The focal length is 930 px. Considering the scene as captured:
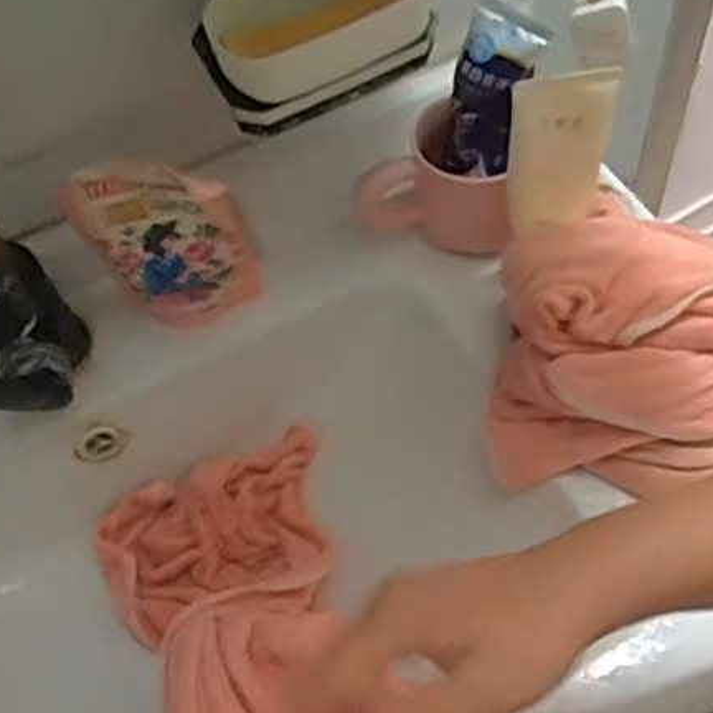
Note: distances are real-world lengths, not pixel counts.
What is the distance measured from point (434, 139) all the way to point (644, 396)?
0.714 ft

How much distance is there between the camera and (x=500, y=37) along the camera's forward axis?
0.560 m

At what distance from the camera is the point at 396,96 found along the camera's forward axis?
2.159 feet

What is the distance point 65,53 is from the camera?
1.841ft

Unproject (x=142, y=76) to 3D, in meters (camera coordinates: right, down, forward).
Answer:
(-0.130, -0.170, 0.571)

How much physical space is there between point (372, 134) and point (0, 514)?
375 mm

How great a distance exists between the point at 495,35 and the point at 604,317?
18.7 centimetres

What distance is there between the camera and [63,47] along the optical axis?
55.9cm

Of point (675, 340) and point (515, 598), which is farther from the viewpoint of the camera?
point (675, 340)

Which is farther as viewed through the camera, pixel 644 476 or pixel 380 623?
pixel 644 476

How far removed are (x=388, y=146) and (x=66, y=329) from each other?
257 millimetres

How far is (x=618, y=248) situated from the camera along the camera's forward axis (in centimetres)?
51.6

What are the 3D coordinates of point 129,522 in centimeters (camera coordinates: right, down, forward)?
(-16.1, 11.8, 65.5)

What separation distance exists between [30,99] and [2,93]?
0.054 ft

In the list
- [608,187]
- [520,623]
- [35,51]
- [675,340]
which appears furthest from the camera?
[608,187]

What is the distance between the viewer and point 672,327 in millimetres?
504

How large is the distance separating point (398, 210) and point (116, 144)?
7.34 inches

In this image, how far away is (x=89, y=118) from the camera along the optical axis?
584 millimetres

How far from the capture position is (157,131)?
59.0cm

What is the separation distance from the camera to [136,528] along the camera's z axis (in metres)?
0.655

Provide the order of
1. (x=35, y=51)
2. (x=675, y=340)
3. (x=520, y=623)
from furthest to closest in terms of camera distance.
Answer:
(x=35, y=51), (x=675, y=340), (x=520, y=623)

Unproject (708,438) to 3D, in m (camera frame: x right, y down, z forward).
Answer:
(0.196, 0.046, 0.511)

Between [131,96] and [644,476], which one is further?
[131,96]
